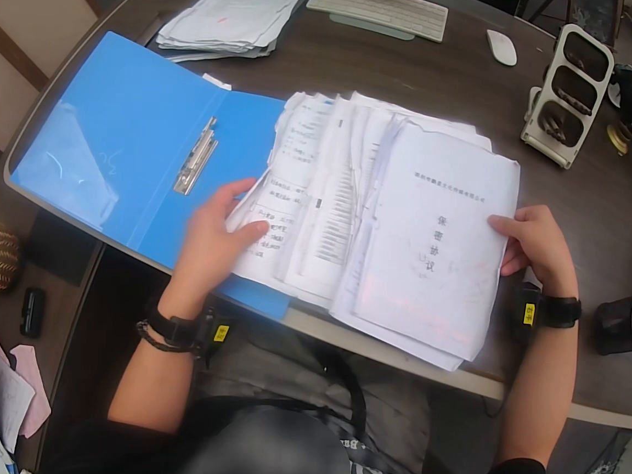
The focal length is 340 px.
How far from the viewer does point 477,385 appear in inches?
15.18

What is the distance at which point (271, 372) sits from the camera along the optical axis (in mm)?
504

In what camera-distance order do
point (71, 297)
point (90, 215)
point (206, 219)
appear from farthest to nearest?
point (71, 297) → point (90, 215) → point (206, 219)

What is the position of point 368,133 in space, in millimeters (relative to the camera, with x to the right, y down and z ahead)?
(79, -149, 472)

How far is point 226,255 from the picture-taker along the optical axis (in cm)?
36.1

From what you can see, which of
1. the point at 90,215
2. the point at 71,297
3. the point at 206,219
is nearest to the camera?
the point at 206,219

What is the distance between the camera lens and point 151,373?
12.56 inches

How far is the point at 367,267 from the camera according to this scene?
0.411 m

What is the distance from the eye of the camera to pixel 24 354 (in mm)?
511

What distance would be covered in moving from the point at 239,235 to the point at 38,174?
350 mm

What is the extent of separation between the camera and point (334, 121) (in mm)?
482

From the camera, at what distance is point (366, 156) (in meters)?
0.460

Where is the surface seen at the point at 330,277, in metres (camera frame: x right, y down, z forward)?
(0.019, 0.049, 0.412)

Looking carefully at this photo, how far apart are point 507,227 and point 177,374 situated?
448 millimetres

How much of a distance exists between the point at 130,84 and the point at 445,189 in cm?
52.8

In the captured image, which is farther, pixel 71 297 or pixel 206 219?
pixel 71 297

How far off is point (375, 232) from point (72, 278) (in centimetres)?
58.8

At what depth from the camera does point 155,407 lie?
1.054ft

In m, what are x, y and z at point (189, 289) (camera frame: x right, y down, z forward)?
(-0.133, 0.055, 0.336)

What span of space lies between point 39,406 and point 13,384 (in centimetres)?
9.3

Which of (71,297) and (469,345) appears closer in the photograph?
(469,345)

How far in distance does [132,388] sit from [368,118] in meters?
0.481
